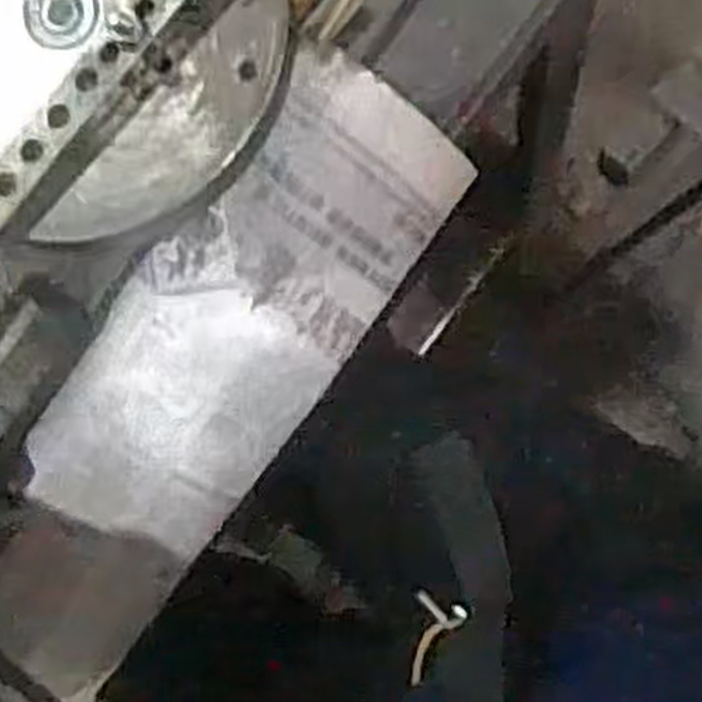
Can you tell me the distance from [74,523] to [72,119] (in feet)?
0.741

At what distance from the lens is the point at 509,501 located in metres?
0.552

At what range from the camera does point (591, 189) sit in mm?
607

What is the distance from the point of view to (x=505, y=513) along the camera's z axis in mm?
548

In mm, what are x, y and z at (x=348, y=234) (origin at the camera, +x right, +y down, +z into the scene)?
(-1, -60, 578)

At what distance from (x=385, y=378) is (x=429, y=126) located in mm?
138

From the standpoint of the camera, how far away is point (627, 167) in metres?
0.607

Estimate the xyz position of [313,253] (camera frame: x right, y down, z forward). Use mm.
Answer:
(-20, -50, 571)

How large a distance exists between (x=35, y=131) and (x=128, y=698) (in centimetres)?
38.2

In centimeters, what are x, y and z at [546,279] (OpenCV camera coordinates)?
(10.9, -3.8, 59.9)

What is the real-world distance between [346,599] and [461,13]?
33.1cm

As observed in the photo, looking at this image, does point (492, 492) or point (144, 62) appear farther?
point (492, 492)

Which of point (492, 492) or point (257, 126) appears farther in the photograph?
point (492, 492)

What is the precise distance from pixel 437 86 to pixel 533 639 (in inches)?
11.72

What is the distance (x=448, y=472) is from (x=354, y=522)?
7.0cm

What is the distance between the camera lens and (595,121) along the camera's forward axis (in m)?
0.611

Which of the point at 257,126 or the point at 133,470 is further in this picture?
the point at 133,470

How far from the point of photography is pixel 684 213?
1.956 ft

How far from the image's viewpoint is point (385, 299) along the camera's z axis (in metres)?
0.608

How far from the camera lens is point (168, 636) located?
67.3cm

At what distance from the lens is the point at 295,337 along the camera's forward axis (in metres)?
0.584
